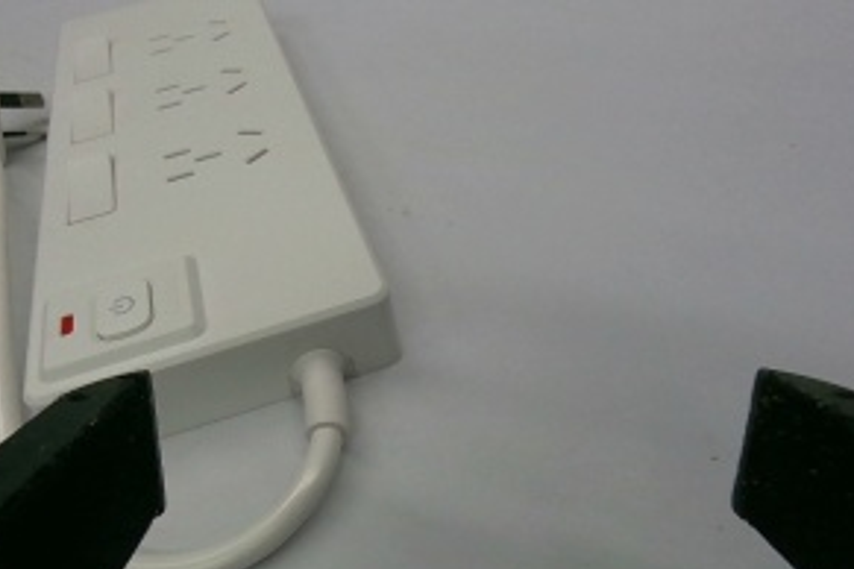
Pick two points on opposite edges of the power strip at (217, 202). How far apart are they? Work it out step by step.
Real size: about 8.2 cm
Edges: (38, 247), (332, 174)
Apparent size = sqrt((332 - 38)^2 + (247 - 174)^2) = 303 px
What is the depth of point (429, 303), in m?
0.175
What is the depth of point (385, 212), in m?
0.202
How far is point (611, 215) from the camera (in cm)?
18.9
